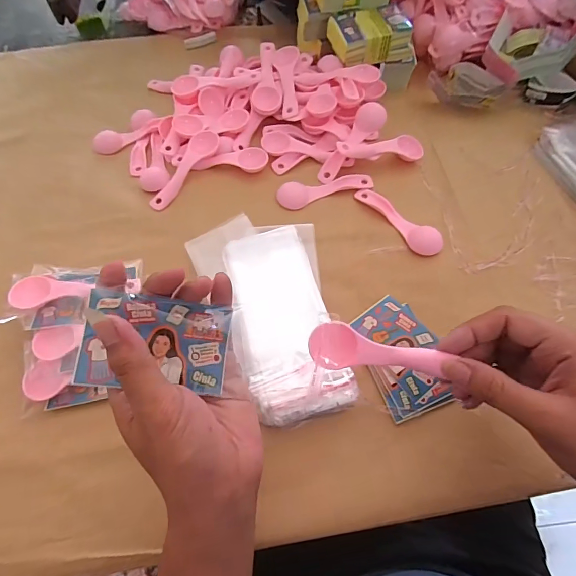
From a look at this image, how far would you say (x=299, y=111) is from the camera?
1.511ft

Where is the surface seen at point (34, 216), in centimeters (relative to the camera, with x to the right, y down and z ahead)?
(-28.6, -8.0, 42.5)

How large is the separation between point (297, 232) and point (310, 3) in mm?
351

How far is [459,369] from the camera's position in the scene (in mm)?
268

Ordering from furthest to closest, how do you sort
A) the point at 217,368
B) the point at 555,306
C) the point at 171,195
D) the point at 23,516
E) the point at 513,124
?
the point at 513,124
the point at 171,195
the point at 555,306
the point at 23,516
the point at 217,368

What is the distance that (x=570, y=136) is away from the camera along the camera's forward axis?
1.495ft

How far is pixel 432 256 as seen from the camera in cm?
40.2

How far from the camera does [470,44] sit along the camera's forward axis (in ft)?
1.70

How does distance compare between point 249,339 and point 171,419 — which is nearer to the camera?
point 171,419

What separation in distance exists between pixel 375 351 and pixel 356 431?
8.5cm

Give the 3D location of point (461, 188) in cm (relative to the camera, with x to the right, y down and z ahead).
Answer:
(20.1, -11.5, 43.9)

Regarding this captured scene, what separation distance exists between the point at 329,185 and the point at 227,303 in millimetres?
241

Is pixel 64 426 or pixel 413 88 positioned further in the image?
pixel 413 88

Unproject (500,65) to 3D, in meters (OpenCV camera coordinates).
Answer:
(0.278, -0.291, 0.492)

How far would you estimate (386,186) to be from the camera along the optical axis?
1.460ft

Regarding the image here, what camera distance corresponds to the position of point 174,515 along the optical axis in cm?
22.7

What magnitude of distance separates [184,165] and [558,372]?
0.41 meters

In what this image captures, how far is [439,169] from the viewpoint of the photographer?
458 mm

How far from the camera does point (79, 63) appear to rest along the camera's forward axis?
56.8cm

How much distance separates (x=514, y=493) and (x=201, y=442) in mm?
246

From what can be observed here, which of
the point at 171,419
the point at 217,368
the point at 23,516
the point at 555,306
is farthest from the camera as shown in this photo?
the point at 555,306

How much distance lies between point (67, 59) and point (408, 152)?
0.53m
